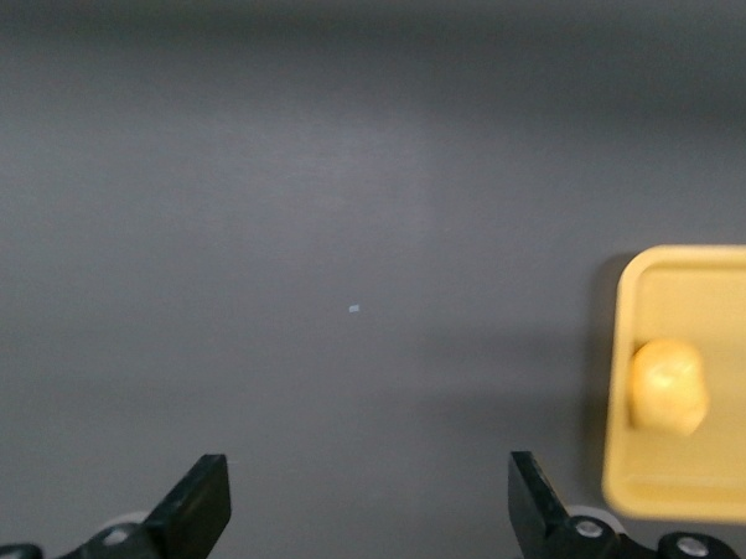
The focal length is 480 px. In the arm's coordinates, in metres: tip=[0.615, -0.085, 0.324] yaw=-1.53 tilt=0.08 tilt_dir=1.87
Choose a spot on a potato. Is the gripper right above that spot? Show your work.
Potato: at (669, 387)
Going straight down, the gripper lands at: (415, 329)
Offset right in the image ≈ 0.229 m
Offset up in the image ≈ -0.045 m
Image right, in the arm's axes = (cos(yaw), sin(yaw)) = (cos(-1.53), sin(-1.53)) = (0.041, -0.999)
Image up, in the arm's axes = (-sin(yaw), cos(yaw)) = (0.999, 0.041)
Move = offset right × image right + offset up × image up = 0.229 × (0.041, -0.999) + (-0.045) × (0.999, 0.041) = (-0.036, -0.231) m
New position = tip + move = (0.615, -0.085) + (-0.036, -0.231) = (0.579, -0.316) m
Length of the move = √((-0.036)² + (-0.231)²) = 0.234 m
Lined up (within 0.02 m)? 0.234 ≥ 0.02, so no
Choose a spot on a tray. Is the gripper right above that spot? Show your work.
Tray: at (718, 267)
Going straight down, the gripper lands at: (415, 329)
Offset right in the image ≈ 0.287 m
Offset up in the image ≈ 0.059 m
Image right, in the arm's axes = (cos(yaw), sin(yaw)) = (cos(-1.53), sin(-1.53)) = (0.041, -0.999)
Image up, in the arm's axes = (-sin(yaw), cos(yaw)) = (0.999, 0.041)
Move = offset right × image right + offset up × image up = 0.287 × (0.041, -0.999) + 0.059 × (0.999, 0.041) = (0.071, -0.284) m
New position = tip + move = (0.615, -0.085) + (0.071, -0.284) = (0.686, -0.369) m
Length of the move = √(0.071² + (-0.284)²) = 0.293 m
Lined up (within 0.02 m)? 0.293 ≥ 0.02, so no
